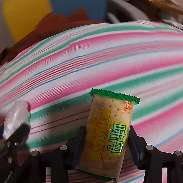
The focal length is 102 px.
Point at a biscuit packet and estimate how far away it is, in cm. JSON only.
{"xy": [108, 134], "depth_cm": 9.5}
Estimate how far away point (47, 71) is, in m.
0.18
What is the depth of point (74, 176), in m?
0.11
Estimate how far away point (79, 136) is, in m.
0.09
